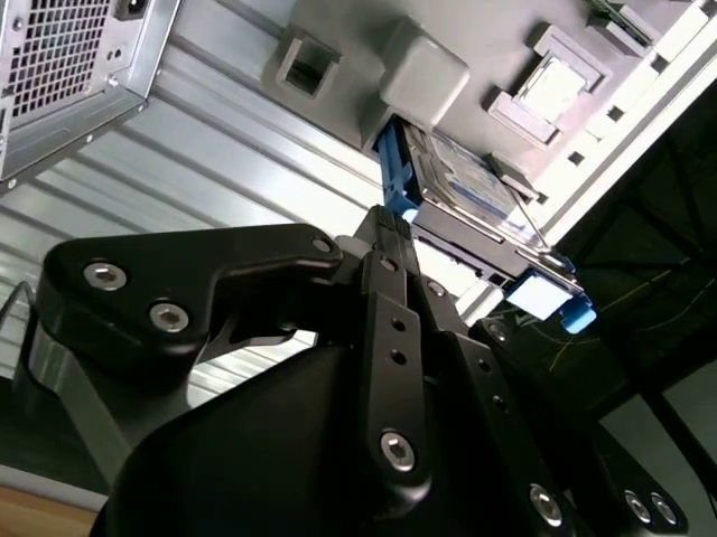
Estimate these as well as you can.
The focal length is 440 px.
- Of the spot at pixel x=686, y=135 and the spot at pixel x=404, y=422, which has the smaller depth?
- The spot at pixel x=404, y=422 is nearer the lens.
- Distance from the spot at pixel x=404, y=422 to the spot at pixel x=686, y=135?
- I get 143.9 centimeters.
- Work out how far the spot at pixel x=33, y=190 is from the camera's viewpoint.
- 35.9 centimeters or so.
